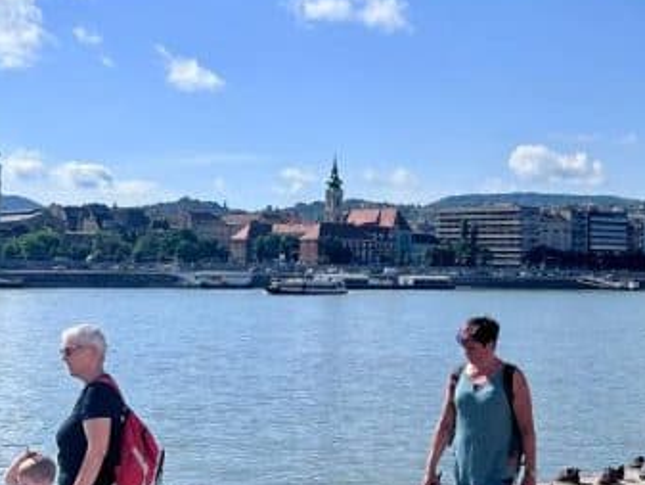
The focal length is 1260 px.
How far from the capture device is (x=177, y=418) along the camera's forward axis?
30.2m

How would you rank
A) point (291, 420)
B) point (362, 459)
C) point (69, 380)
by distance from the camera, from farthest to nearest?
point (69, 380), point (291, 420), point (362, 459)

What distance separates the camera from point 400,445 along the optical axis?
25.0 m

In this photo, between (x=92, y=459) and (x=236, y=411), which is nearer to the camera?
(x=92, y=459)

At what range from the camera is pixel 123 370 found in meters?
45.3

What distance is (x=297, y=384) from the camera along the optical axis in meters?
40.2

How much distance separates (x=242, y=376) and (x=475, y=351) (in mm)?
36391

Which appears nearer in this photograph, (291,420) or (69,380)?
(291,420)

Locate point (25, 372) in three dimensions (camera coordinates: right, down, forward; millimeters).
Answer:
(-10269, 4523, 44572)

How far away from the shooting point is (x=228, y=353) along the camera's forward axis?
55.1 meters

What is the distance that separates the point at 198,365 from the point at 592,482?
3460cm

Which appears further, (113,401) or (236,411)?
(236,411)

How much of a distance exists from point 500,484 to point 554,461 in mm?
15860

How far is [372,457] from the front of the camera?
23252mm

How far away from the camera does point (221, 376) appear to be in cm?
4274

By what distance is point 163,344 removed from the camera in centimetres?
6166

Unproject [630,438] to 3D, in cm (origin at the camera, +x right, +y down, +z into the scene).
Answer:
(647, 411, 2614)

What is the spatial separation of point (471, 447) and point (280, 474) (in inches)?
560

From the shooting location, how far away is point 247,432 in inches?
1081

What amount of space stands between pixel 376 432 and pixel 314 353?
2900 centimetres

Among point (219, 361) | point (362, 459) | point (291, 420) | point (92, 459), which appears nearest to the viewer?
point (92, 459)

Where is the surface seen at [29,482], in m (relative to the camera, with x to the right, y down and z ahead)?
(-1.57, 1.29, 6.89)

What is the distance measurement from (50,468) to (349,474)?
14.6 meters
